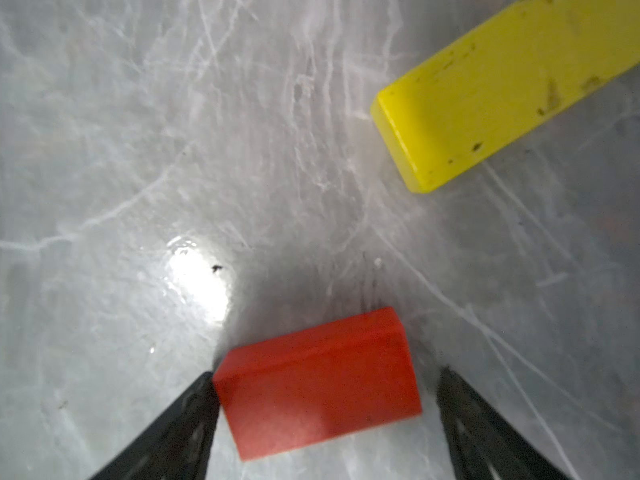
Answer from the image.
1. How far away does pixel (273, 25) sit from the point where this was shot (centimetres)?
8 centimetres
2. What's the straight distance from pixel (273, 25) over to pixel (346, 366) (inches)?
4 inches
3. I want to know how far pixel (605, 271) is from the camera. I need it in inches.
4 inches
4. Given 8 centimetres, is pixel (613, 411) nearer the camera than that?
no
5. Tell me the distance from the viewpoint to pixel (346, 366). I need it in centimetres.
8 centimetres
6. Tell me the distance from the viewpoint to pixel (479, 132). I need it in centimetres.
7 centimetres
